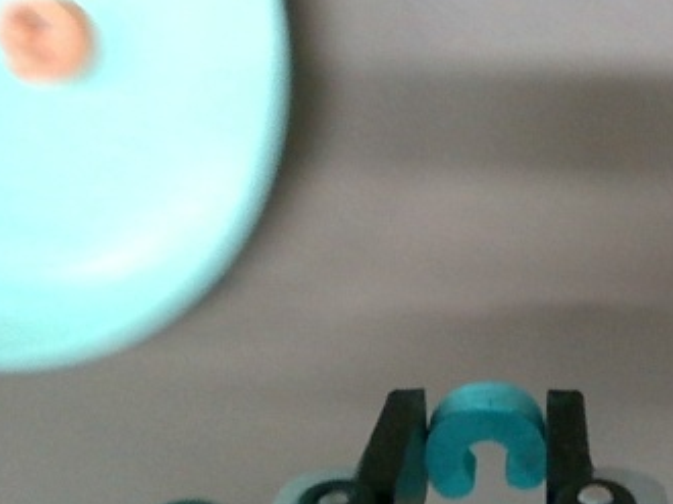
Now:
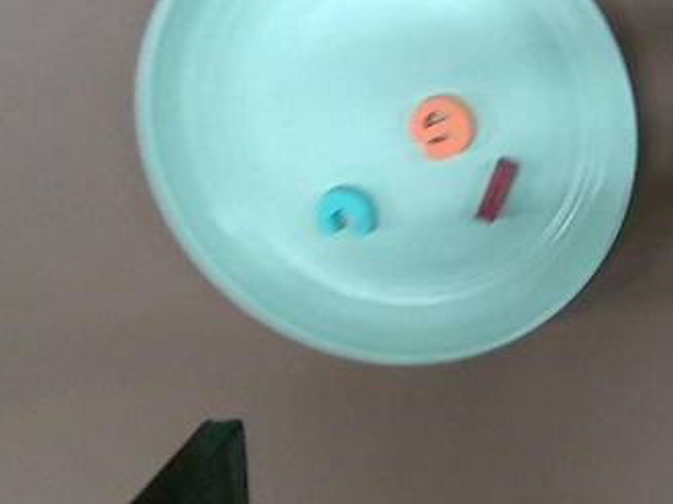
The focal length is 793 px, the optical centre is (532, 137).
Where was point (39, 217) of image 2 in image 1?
out of view
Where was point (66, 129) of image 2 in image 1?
out of view
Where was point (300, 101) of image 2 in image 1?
out of view
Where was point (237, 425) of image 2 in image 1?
on the gripper
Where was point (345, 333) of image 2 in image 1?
out of view
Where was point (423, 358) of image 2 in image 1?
out of view
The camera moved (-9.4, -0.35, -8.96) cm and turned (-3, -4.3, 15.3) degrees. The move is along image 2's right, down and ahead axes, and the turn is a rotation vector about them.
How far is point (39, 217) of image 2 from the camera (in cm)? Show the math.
In image 1: out of view, so can't triangulate
Depth ≈ 35.9 cm
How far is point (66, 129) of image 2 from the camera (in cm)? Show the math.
In image 1: out of view, so can't triangulate
Depth ≈ 34.5 cm
